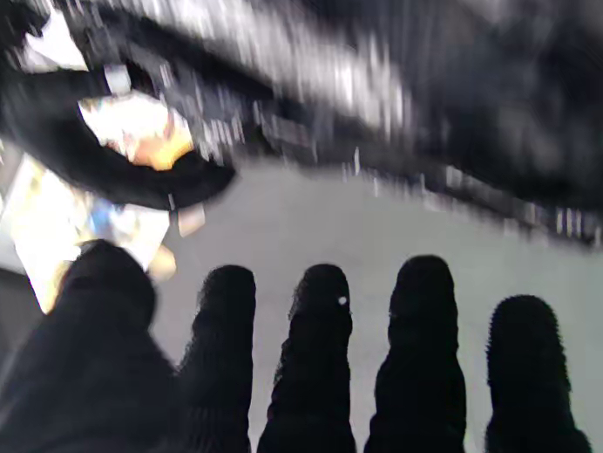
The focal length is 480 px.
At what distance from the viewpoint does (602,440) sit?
1.395 ft

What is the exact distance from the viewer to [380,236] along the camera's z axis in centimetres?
67.3

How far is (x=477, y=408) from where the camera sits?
0.505 m

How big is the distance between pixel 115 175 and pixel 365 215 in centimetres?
46.3

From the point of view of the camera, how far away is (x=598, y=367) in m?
0.450

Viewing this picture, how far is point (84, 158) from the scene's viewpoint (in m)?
0.292

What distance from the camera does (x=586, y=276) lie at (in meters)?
0.487

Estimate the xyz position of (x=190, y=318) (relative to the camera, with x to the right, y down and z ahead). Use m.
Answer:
(-0.207, 0.171, 0.881)

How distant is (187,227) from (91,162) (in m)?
0.729

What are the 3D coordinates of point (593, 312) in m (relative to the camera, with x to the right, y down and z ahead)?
(0.289, 0.085, 0.470)

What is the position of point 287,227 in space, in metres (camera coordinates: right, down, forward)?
(-0.025, 0.002, 0.810)

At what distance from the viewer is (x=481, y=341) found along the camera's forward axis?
527 mm

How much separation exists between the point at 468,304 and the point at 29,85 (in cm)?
48.0

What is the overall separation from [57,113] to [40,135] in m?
0.018

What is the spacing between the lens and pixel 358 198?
731 mm

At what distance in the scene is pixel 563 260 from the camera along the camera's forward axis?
50.5cm
